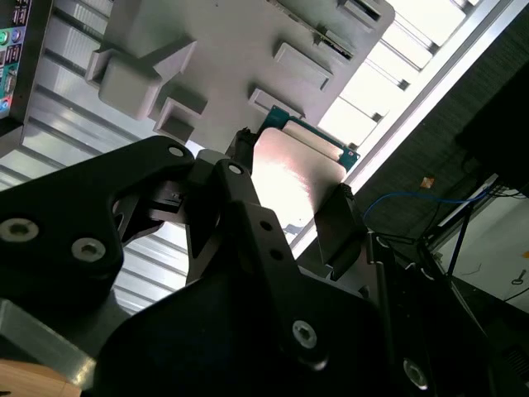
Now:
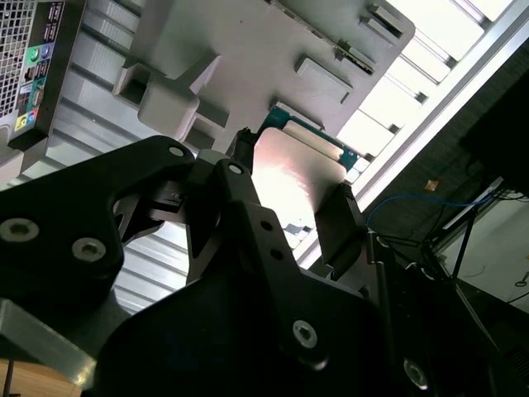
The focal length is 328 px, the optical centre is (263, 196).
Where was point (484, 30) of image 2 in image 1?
[466, 14]
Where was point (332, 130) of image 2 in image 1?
[313, 118]
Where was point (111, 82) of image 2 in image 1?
[84, 67]
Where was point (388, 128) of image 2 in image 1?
[371, 117]
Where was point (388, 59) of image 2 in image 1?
[368, 45]
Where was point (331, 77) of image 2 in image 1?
[309, 62]
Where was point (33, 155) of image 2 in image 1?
[8, 143]
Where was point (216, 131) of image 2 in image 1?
[195, 119]
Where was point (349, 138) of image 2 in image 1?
[331, 127]
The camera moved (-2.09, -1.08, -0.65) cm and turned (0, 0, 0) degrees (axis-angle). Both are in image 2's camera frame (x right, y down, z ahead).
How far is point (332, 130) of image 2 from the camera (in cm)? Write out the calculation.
In image 1: (313, 118)
Lens distortion: small
Without the rotation = (313, 118) rotated by (0, 0, 0) degrees = (313, 118)
Shift in x = 313 - 332 = -19 px
Pixels from centre = 313 - 263 = 50 px
Depth = (focal length * move right - pixels from centre * move ahead) / shift = (328 * (-2.09) - 50 * (-0.65)) / (-19) = (-685.52 - (-32.5)) / (-19) = -653.02 / (-19) = 34.4 cm
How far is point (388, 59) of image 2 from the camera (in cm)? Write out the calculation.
In image 1: (368, 45)
Lens distortion: small
Without the rotation = (368, 45) rotated by (0, 0, 0) degrees = (368, 45)
Shift in x = 368 - 388 = -20 px
Pixels from centre = 368 - 263 = 105 px
Depth = (focal length * move right - pixels from centre * move ahead) / shift = (328 * (-2.09) - 105 * (-0.65)) / (-20) = (-685.52 - (-68.25)) / (-20) = -617.27 / (-20) = 30.9 cm
